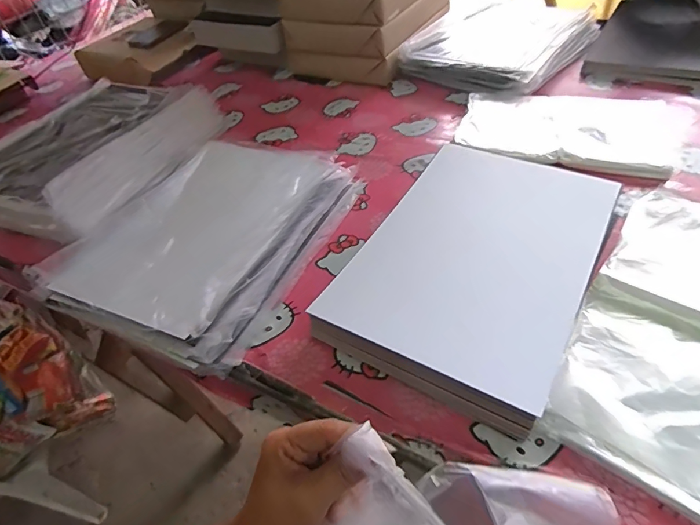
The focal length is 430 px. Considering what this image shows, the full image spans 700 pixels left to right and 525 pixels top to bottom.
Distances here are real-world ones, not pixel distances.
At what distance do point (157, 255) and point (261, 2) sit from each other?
72.4 cm

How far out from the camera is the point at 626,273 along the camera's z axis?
0.540 meters

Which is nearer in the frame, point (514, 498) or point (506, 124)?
point (514, 498)

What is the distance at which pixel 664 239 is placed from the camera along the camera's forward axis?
573 mm

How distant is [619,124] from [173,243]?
769mm

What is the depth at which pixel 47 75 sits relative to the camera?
1217 millimetres

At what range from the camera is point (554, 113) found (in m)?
0.786

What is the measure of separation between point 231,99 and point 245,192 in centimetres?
43.9

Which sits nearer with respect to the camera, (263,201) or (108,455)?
(263,201)

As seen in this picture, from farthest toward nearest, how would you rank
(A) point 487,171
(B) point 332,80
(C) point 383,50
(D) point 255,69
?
(D) point 255,69 → (B) point 332,80 → (C) point 383,50 → (A) point 487,171

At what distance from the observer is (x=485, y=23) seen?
1.035 meters

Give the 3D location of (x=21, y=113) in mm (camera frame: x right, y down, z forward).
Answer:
(-876, -396, 1158)

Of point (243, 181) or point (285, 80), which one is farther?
point (285, 80)

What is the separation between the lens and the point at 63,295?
0.597 metres

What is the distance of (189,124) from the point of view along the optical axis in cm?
80.9

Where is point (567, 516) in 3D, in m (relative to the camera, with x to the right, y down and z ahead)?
(0.158, 0.184, 0.315)

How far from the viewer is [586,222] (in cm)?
52.9

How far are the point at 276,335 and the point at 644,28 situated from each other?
1.162 metres

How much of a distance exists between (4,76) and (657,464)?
5.003 feet

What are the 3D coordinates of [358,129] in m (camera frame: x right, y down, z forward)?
(0.017, -0.268, 0.876)

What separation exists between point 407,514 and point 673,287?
443 mm

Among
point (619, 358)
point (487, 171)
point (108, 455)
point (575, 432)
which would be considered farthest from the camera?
point (108, 455)

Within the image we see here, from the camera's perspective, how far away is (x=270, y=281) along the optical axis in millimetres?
571
